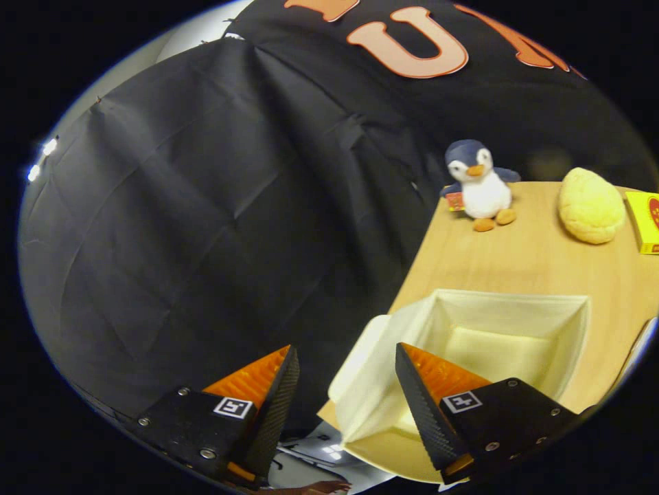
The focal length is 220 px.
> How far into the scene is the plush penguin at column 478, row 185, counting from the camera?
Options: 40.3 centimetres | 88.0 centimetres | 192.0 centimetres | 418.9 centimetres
40.3 centimetres
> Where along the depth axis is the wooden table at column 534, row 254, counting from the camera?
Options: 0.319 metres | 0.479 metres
0.319 metres
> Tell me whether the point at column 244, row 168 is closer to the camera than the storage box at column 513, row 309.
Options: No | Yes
No
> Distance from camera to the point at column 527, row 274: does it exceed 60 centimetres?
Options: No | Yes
No
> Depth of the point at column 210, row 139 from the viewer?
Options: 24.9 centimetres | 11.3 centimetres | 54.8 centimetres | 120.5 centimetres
54.8 centimetres
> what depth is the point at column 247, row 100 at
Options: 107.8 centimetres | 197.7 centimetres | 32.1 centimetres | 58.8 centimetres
58.8 centimetres
